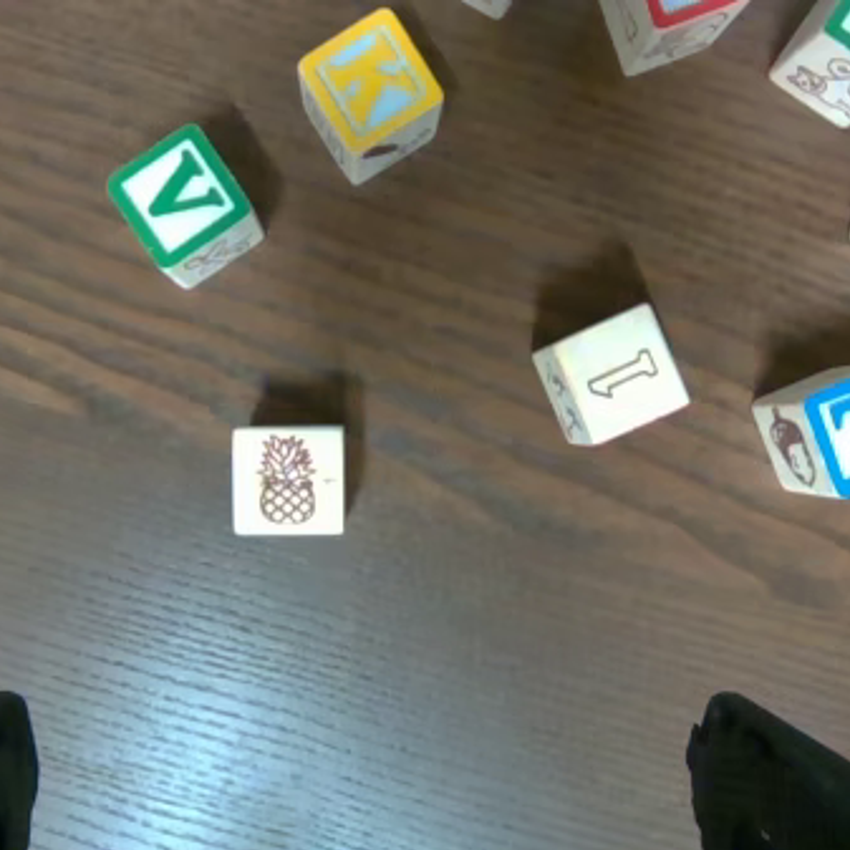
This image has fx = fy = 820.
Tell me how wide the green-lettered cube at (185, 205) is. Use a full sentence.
The span of the green-lettered cube at (185, 205) from edge to edge is 2.9 centimeters.
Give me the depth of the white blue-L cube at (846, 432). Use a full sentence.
The white blue-L cube at (846, 432) lies at roughly 22.4 centimeters from the camera.
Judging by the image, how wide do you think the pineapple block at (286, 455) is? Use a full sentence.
The pineapple block at (286, 455) is approximately 3.0 centimeters in width.
